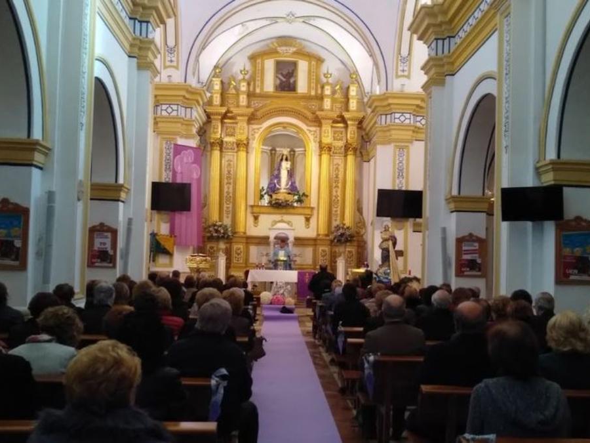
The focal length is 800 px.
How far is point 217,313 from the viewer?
4.83m

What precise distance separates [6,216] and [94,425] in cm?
660

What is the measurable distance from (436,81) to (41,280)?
26.1 ft

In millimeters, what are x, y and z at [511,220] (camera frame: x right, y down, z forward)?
(2525, -15, 9366)

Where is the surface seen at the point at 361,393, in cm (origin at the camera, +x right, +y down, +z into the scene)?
(58, 150, 704)

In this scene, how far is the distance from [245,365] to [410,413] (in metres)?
1.06

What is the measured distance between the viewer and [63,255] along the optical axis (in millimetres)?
9499

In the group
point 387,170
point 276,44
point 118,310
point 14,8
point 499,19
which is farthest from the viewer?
point 276,44

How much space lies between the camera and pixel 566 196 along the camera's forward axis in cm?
914

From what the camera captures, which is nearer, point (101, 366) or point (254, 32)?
point (101, 366)

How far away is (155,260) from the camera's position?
19.5 metres

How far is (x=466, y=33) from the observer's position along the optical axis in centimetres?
1267

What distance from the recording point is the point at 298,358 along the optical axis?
1164cm

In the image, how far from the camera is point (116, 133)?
41.2 feet

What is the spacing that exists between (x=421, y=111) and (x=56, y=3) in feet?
42.4

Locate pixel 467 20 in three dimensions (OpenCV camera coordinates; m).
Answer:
(2.74, -3.18, 12.72)

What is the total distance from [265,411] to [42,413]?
214 inches

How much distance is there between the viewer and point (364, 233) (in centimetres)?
2472

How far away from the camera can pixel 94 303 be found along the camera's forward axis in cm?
710

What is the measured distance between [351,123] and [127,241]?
12562mm

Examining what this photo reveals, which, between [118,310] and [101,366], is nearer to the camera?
[101,366]

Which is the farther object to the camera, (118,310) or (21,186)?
(21,186)

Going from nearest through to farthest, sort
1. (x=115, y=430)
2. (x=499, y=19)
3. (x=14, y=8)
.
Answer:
(x=115, y=430) → (x=14, y=8) → (x=499, y=19)
